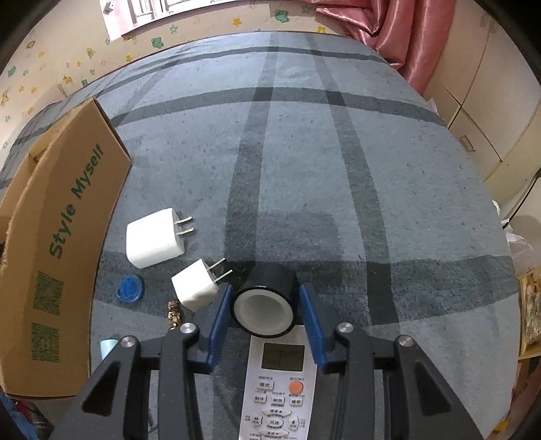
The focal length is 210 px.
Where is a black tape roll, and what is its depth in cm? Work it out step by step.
Position in the image: (267, 280)
Edge pixels: (236, 293), (298, 306)
Apparent size = sqrt((298 - 236)**2 + (306 - 293)**2) = 63 px
True size ~ 3.4 cm
Depth = focal length * true size / apparent size = 210 * 3.4 / 63 = 11.3 cm
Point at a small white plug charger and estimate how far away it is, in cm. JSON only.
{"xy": [196, 286], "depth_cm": 13.8}
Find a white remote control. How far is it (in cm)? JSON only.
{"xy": [281, 382], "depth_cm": 11.3}
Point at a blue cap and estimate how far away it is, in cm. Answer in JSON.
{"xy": [130, 287], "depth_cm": 15.5}
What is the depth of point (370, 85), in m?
0.297
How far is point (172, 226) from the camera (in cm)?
16.2
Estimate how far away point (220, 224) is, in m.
0.180
